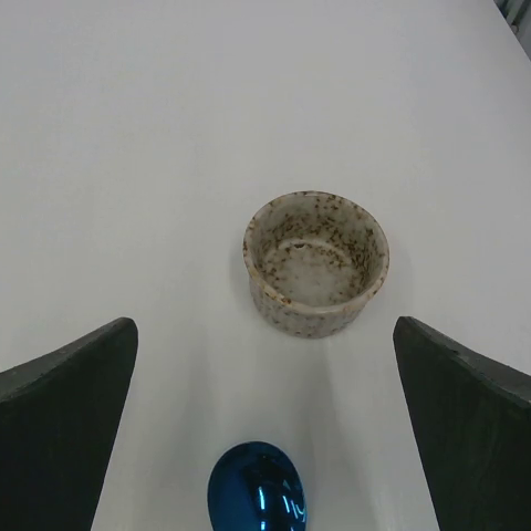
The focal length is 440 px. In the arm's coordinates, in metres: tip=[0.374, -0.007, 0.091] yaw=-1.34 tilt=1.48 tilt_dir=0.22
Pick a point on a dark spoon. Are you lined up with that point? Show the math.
Dark spoon: pixel (256, 491)
Going straight down, the gripper lands at: (260, 399)
Offset right in the image ≈ -0.002 m
Offset up in the image ≈ -0.044 m
Image right, in the arm's axes = (cos(yaw), sin(yaw)) = (cos(-1.34), sin(-1.34)) = (0.229, -0.973)
Image up, in the arm's axes = (-sin(yaw), cos(yaw)) = (0.973, 0.229)
Move = offset right * image right + offset up * image up = -0.002 * (0.229, -0.973) + (-0.044) * (0.973, 0.229) = (-0.043, -0.008) m
Goal = tip + move = (0.374, -0.007) + (-0.043, -0.008) = (0.331, -0.015) m
Length of the move = sqrt((-0.043)^2 + (-0.008)^2) = 0.044 m
Lined up (within 0.02 m)? 0.044 >= 0.02, so no
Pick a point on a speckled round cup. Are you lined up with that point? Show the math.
Speckled round cup: pixel (314, 248)
Going straight down, the gripper lands at: (260, 399)
Offset right in the image ≈ 0.029 m
Offset up in the image ≈ 0.086 m
Image right, in the arm's axes = (cos(yaw), sin(yaw)) = (cos(-1.34), sin(-1.34)) = (0.229, -0.973)
Image up, in the arm's axes = (-sin(yaw), cos(yaw)) = (0.973, 0.229)
Move = offset right * image right + offset up * image up = 0.029 * (0.229, -0.973) + 0.086 * (0.973, 0.229) = (0.090, -0.009) m
Goal = tip + move = (0.374, -0.007) + (0.090, -0.009) = (0.464, -0.016) m
Length of the move = sqrt(0.090^2 + (-0.009)^2) = 0.090 m
Lined up (within 0.02 m)? 0.090 >= 0.02, so no
